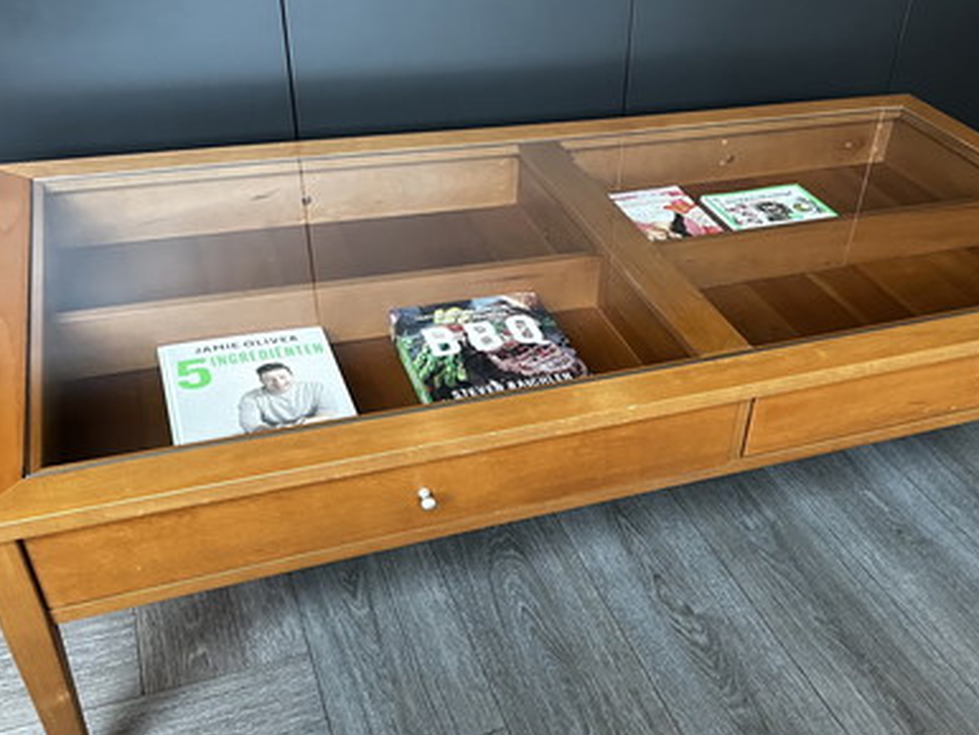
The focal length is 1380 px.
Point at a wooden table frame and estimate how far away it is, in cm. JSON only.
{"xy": [578, 423], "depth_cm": 135.5}
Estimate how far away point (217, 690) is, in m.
1.52
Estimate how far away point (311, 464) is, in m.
1.27
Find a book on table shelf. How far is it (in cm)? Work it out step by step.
Position in the image: (253, 385)
Opposite edges: (166, 392), (342, 375)
Span in pixels = sqrt((342 - 166)^2 + (392 - 375)^2) = 177 px
Actual span: about 18.2 cm
Distance = focal length * actual span / span in pixels = 1380 * 18.2 / 177 = 141.9 cm
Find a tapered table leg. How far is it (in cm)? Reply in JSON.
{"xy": [39, 659], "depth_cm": 127.7}
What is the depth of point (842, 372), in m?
1.47
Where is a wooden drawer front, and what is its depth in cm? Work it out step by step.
Position in the image: (377, 507)
Opposite edges: (36, 573), (733, 436)
Span in pixels = sqrt((733 - 36)^2 + (573 - 436)^2) = 710 px
Actual span: about 68.9 cm
Distance = focal length * actual span / span in pixels = 1380 * 68.9 / 710 = 133.9 cm
